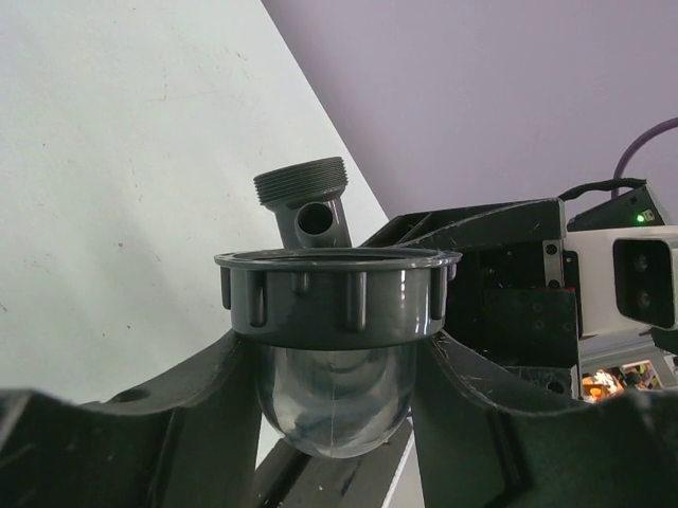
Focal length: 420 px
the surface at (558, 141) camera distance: 71.0 cm
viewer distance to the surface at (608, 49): 64.1 cm
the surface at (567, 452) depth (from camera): 4.5 cm
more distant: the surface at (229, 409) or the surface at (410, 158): The surface at (410, 158)
